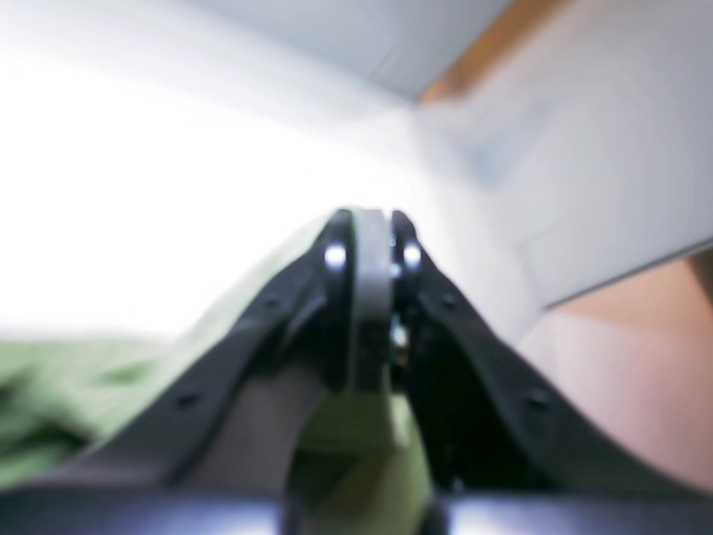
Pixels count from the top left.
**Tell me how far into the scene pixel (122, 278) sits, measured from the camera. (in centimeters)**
Depth: 32.8 centimeters.

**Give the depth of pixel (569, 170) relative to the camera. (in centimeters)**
I'd say 62.7 centimeters.

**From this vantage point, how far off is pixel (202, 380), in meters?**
Estimated at 0.066 meters.

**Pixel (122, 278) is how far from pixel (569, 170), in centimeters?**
58.9 centimeters or so.

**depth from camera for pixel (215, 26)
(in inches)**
19.7 inches.

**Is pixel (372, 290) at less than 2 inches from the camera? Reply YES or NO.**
NO

